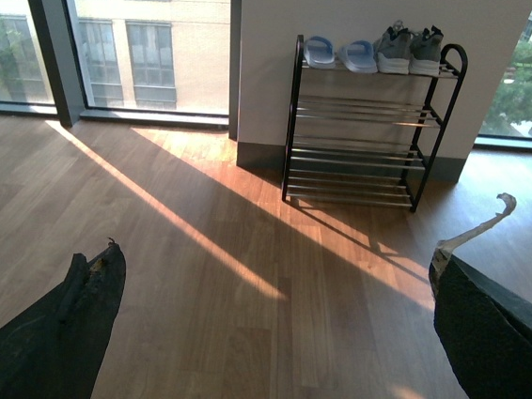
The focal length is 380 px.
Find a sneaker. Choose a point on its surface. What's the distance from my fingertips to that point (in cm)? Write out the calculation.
Where the fingertips would meet: pixel (273, 258), depth ≈ 10.2 cm
Sneaker: pixel (392, 49), depth ≈ 107.9 cm
Ahead = object depth − fingertip depth = 107.9 − 10.2 = 97.7 cm
Right of the fingertips ≈ 43.2 cm
Down from the fingertips ≈ -39.7 cm
Distance = √(ahead² + right² + down²) = √(97.7² + 43.2² + (-39.7)²) = 114.0 cm
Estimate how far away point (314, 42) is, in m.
1.205
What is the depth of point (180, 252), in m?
1.090
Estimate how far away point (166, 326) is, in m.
0.889
